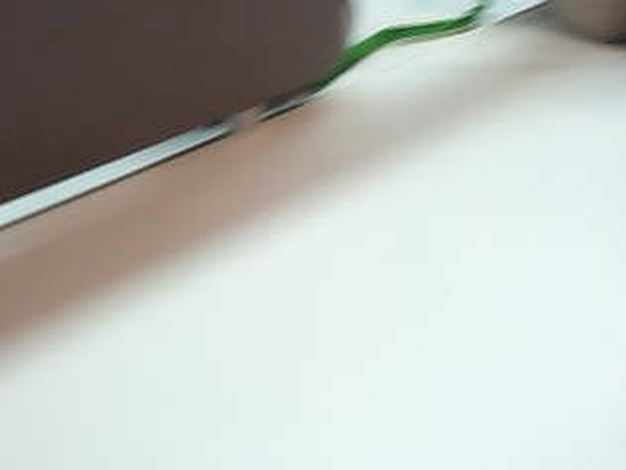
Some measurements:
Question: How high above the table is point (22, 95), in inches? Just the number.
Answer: 3.4

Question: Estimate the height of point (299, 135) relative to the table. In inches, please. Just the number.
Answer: 0.0

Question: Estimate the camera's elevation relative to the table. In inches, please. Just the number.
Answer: 11.4

